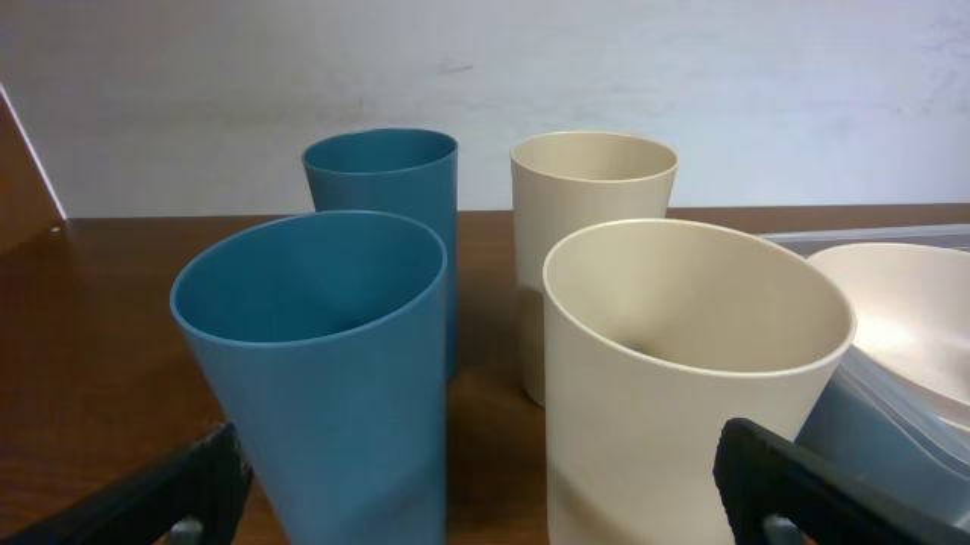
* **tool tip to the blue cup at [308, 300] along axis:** 111 mm
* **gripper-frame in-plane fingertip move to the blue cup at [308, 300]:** 75 mm left / 30 mm down
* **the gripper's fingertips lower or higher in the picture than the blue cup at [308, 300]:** lower
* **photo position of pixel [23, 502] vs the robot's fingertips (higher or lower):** lower
